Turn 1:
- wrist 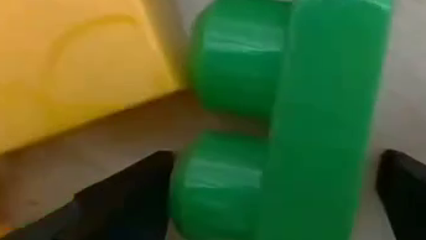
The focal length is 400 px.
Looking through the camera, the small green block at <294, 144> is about eight centimetres away.
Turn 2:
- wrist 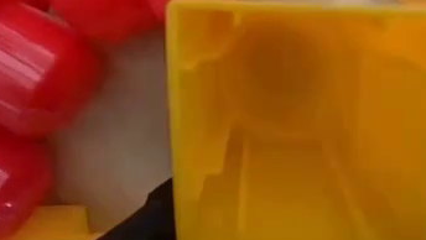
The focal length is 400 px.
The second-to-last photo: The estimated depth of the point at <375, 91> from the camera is eight centimetres.
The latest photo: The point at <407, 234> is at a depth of six centimetres.
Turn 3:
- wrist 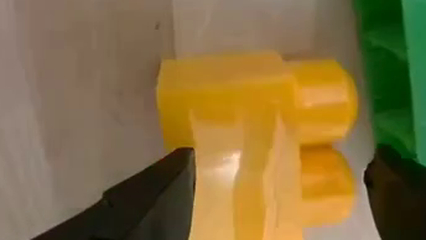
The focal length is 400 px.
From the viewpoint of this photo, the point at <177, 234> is nine centimetres away.
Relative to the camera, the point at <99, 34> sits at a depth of thirteen centimetres.
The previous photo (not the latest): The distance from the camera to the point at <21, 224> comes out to eleven centimetres.
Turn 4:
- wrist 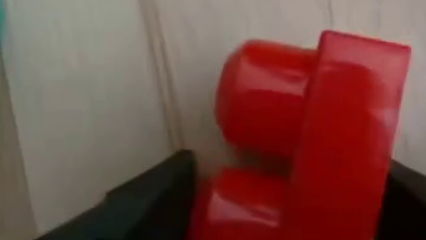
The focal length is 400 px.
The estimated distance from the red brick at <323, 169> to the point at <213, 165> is four centimetres.
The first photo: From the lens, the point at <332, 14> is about eight centimetres away.
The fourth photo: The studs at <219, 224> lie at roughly eight centimetres from the camera.
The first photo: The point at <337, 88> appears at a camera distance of eight centimetres.
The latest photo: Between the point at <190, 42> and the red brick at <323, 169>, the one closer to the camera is the red brick at <323, 169>.
